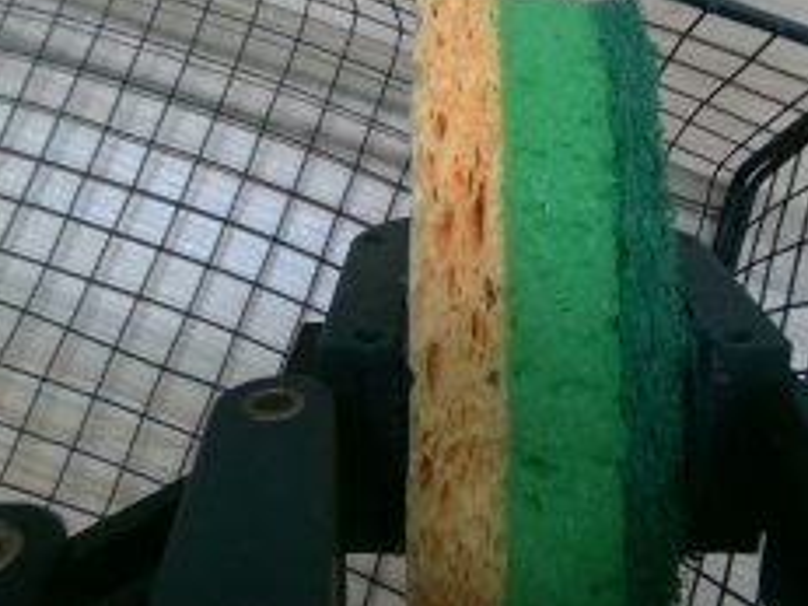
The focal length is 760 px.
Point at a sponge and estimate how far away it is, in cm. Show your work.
Position in the image: (543, 292)
Endpoints: (410, 317), (676, 317)
Span in the image = 676 − 410 = 266 px
Actual span ≈ 2.6 cm
Depth = focal length × actual span ÷ span in the image = 760 × 2.6 ÷ 266 = 7.4 cm
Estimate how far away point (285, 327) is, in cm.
18.9
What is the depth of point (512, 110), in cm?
7.8
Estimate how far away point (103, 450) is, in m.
0.181
